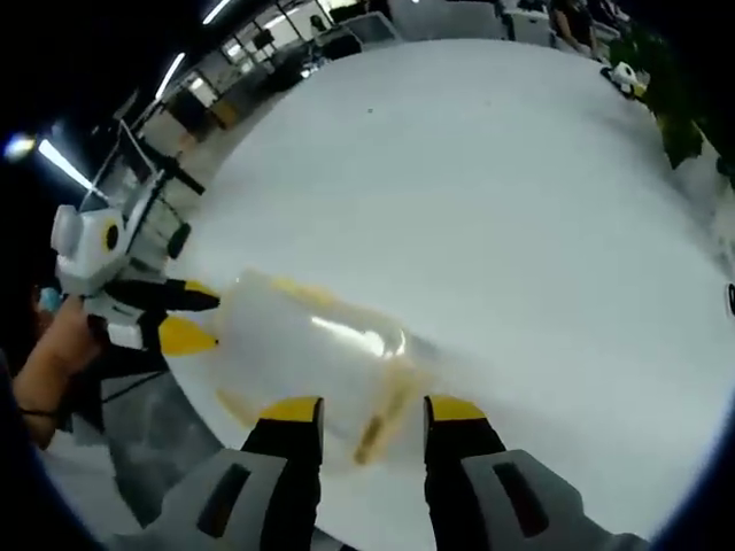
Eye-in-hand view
1. Farther one, the container at x=304, y=344 or the yellow latch at x=385, y=417?
The container, by depth.
2. What distance separates the surface at x=322, y=358 from the camera? Measure in millimetres.
About 222mm.
3. Could you estimate how much farther the surface at x=341, y=82 is from the camera than the surface at x=561, y=331? Measure in millimetres.
It's 373mm deeper.
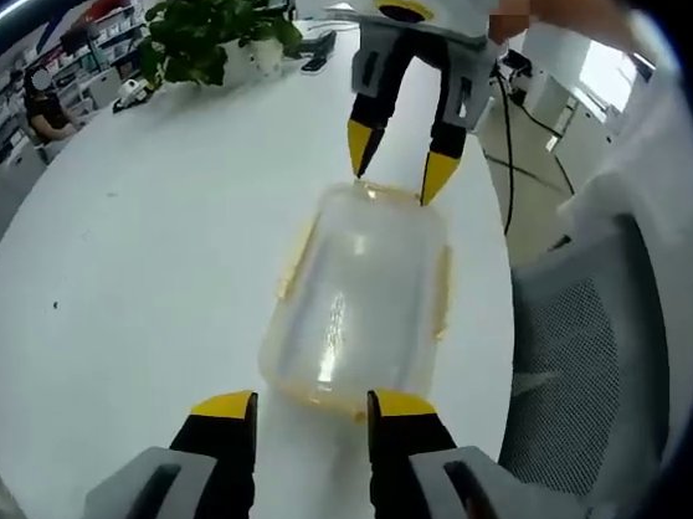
4. Farther one, the white table at x=144, y=267 or the surface at x=458, y=199?
The surface at x=458, y=199, by depth.
5. What distance separates the surface at x=214, y=315 from the camera? Measure in millimetres.
About 224mm.
6. Could you estimate how much farther the surface at x=514, y=111 is from the camera than the surface at x=335, y=198? Measure in millimetres.
It's 1957mm deeper.
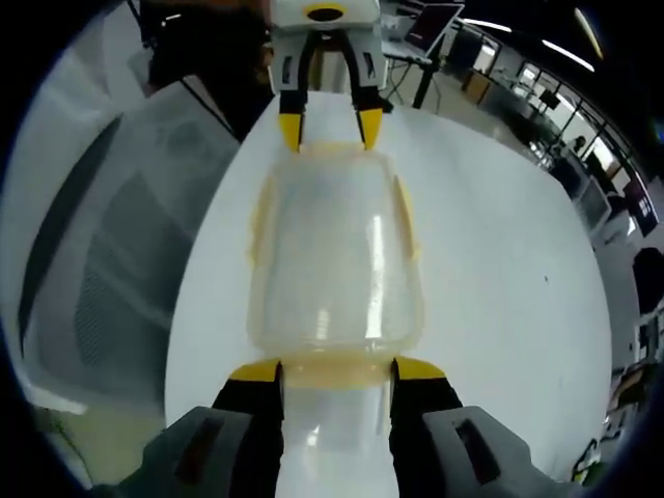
7. Farther one, the end latch at x=336, y=369 or the surface at x=232, y=187?
The surface at x=232, y=187, by depth.
8. What distance separates the surface at x=415, y=188 from the camera? Measure in millimetres.
About 317mm.
9. Could you estimate how much farther the surface at x=510, y=209 is from the camera than the surface at x=445, y=222? Measure in millimetres.
It's 54mm deeper.
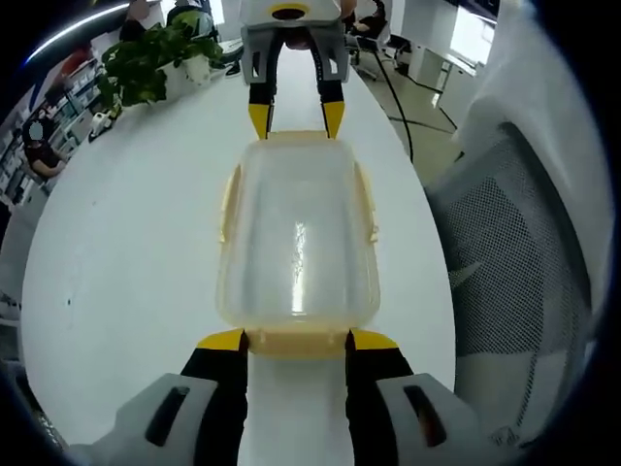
10. Farther one, the surface at x=154, y=293 or the surface at x=195, y=167?
The surface at x=195, y=167, by depth.
11. What distance separates the container at x=297, y=233 from the camera? Measure in millimetres.
About 200mm.
12. Could you estimate how much farther the surface at x=447, y=107 is from the camera than the surface at x=242, y=98? Measure in millimetres.
It's 1308mm deeper.
